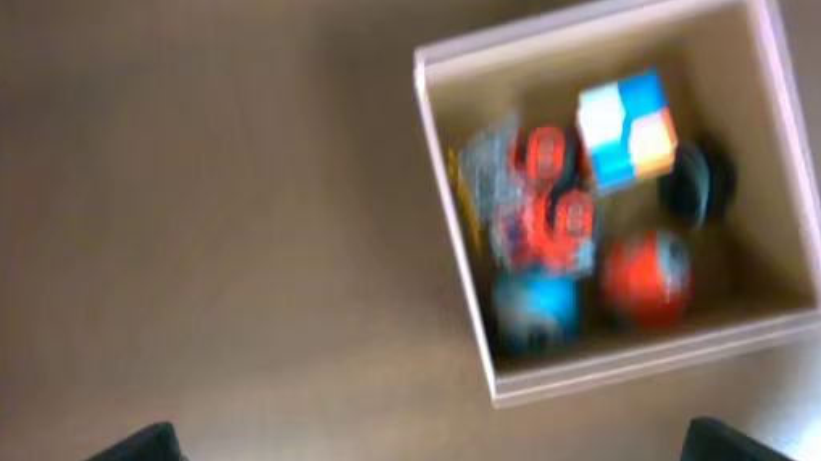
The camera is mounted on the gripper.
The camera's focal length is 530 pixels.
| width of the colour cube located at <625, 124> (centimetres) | 5.5 |
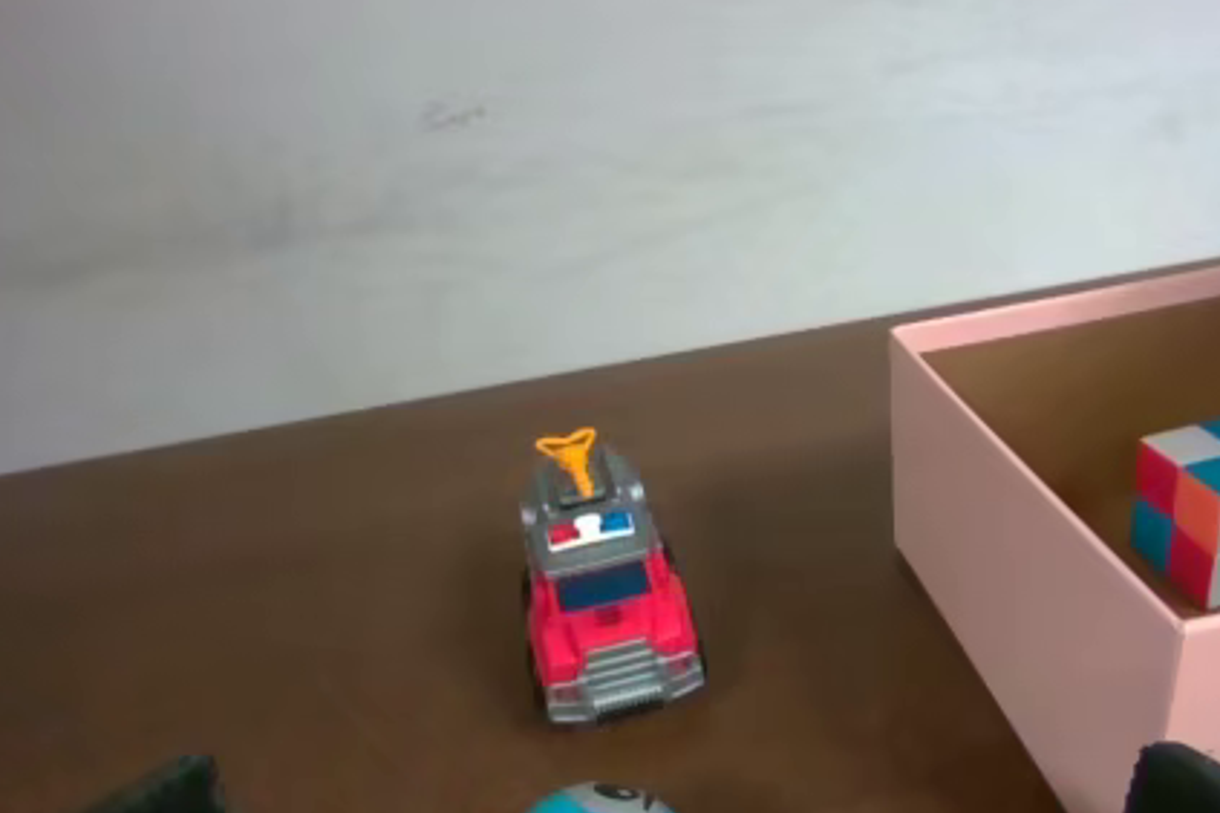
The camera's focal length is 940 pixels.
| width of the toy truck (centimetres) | 5.7 |
